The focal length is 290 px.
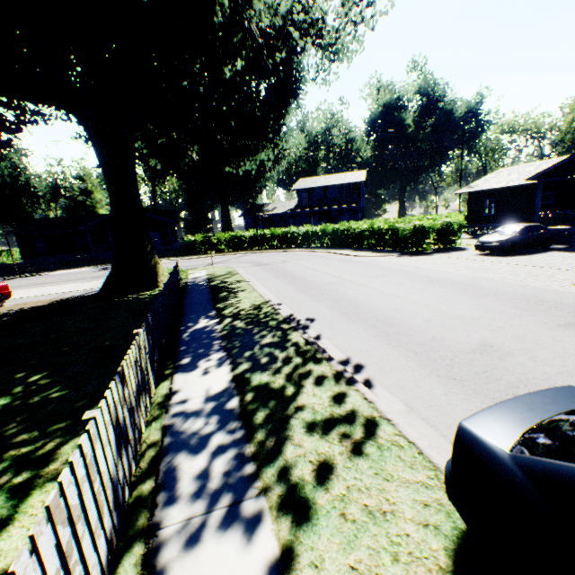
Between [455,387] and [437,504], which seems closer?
[437,504]

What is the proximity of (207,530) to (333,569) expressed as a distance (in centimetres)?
124

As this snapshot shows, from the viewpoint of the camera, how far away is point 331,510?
9.51 feet

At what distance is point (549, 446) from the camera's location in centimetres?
201

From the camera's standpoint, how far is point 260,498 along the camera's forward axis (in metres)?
3.10

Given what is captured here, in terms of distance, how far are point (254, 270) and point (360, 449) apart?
16196 mm

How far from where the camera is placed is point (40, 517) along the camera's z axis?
1796 millimetres

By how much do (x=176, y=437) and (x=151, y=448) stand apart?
1.11ft

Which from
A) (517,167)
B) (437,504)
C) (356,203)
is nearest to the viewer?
(437,504)

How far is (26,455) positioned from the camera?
164 inches

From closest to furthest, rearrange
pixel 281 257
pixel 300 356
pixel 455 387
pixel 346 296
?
1. pixel 455 387
2. pixel 300 356
3. pixel 346 296
4. pixel 281 257

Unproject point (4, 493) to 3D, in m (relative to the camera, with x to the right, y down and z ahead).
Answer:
(-3.49, 2.55, 3.55)

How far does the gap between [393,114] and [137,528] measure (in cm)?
8440

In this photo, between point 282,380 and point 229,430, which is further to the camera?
point 282,380

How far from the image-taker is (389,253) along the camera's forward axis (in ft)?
68.8

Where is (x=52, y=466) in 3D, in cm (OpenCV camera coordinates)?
(-320, 244, 391)

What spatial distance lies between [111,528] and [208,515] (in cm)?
90

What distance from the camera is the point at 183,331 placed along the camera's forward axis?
849cm

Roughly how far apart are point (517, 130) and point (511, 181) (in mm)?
65500

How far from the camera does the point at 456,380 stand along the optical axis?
5090 mm

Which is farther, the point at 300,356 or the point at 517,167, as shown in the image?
the point at 517,167

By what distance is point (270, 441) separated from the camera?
3.89 metres

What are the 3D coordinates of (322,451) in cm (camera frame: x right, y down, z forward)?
(44, 208, 365)
